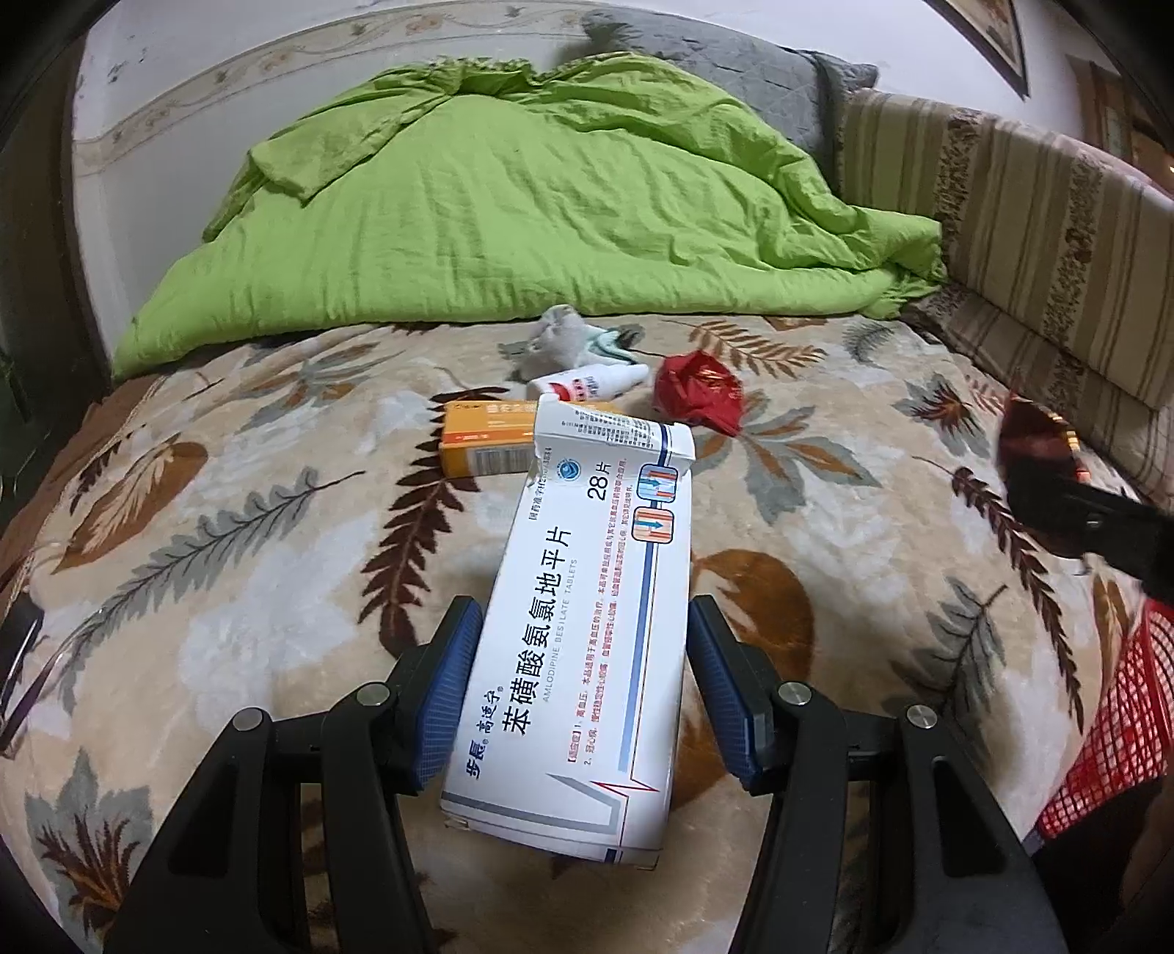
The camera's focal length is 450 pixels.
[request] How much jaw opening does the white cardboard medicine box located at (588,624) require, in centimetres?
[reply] About 5.1 centimetres across.
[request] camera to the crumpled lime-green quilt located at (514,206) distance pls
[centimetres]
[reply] 46.4 centimetres from the camera.
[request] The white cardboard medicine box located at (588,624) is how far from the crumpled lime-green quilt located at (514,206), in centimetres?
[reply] 52.4 centimetres or so.
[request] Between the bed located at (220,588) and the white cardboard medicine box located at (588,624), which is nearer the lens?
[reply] Should be the white cardboard medicine box.
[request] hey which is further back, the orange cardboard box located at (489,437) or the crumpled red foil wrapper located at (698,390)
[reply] The crumpled red foil wrapper is deeper.
